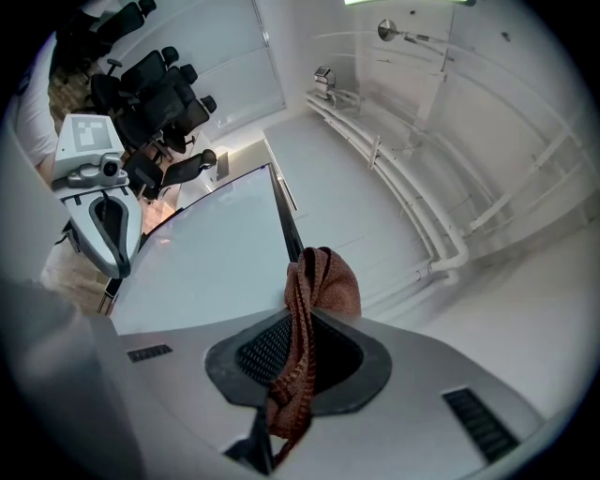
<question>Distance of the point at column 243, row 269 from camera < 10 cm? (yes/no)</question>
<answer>no</answer>
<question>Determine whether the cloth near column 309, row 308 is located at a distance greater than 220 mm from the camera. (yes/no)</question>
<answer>no</answer>
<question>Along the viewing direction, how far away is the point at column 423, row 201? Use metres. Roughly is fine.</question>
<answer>1.10 m</answer>
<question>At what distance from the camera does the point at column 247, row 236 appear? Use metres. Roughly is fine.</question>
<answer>0.24 m</answer>
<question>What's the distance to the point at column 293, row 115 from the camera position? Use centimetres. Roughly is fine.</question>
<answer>240 cm</answer>
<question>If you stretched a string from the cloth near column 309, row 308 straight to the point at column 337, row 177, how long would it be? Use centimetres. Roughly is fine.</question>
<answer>189 cm</answer>
